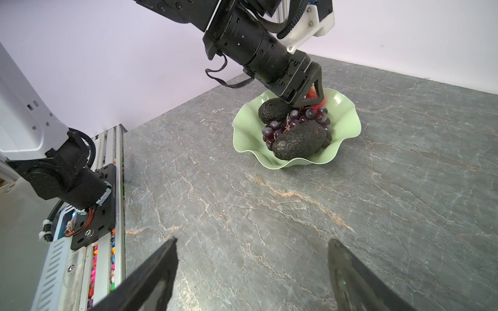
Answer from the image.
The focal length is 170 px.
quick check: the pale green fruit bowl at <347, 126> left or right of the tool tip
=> right
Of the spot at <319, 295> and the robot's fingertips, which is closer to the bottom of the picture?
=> the spot at <319, 295>
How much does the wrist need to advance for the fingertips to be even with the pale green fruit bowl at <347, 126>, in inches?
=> 8.4 inches
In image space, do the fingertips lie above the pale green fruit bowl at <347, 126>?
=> no
